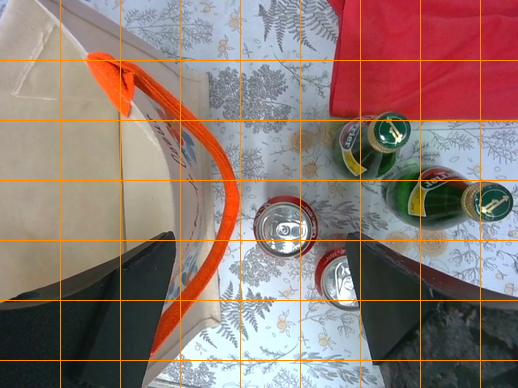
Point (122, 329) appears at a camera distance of 9.7 centimetres.
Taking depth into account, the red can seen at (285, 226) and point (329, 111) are 18.3 centimetres apart.
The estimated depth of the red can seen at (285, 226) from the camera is 30.4 centimetres.
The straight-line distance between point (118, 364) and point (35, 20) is 22.0 centimetres.
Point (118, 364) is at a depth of 9.4 centimetres.
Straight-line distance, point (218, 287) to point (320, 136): 24.5 centimetres.
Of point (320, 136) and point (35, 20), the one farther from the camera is point (320, 136).
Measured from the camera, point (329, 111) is 40.5 centimetres away.
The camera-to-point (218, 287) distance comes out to 43.5 centimetres.
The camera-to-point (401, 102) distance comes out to 38.1 centimetres.
